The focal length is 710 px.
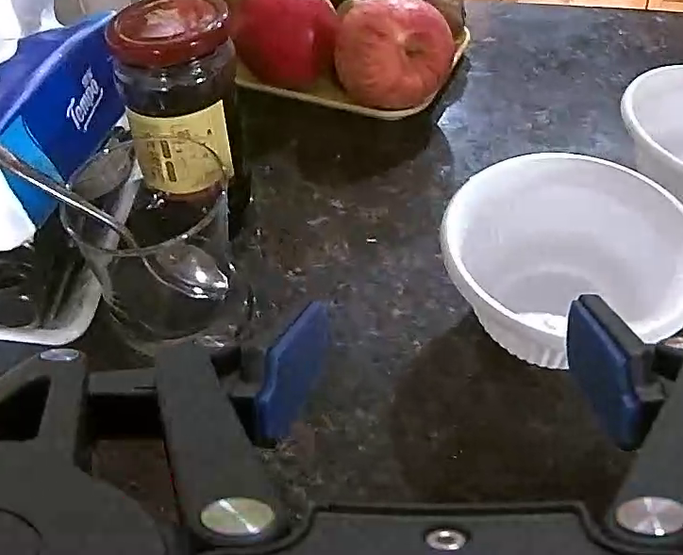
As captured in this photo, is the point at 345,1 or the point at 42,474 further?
the point at 345,1

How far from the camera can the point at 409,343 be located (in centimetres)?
35.4

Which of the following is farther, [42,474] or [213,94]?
[213,94]

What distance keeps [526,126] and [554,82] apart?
0.068 meters

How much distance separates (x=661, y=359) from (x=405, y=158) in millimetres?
369

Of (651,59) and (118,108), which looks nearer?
(118,108)

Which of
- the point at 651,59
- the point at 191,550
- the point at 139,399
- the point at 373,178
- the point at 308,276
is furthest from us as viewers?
the point at 651,59

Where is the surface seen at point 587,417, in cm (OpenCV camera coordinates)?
(11.3, 7.0, 31.6)

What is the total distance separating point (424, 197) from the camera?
0.428 m

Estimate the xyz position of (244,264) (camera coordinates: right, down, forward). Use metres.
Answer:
(-0.055, -0.007, 0.397)

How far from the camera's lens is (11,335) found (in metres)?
0.339

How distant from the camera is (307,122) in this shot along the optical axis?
486 mm

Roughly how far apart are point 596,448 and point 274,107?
0.326 meters

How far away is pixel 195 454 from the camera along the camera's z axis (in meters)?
0.078

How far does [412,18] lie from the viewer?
1.422 feet

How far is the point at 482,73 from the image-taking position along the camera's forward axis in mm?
525

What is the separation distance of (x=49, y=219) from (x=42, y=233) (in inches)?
0.41

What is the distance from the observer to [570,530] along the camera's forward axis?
0.201ft

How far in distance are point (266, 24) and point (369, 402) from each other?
0.268 metres

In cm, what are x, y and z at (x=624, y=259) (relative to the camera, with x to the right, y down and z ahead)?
(14.8, -0.6, 35.1)

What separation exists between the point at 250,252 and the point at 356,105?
0.461 feet

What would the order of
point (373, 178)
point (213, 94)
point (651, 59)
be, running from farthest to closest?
1. point (651, 59)
2. point (373, 178)
3. point (213, 94)

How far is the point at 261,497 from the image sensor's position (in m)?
0.070
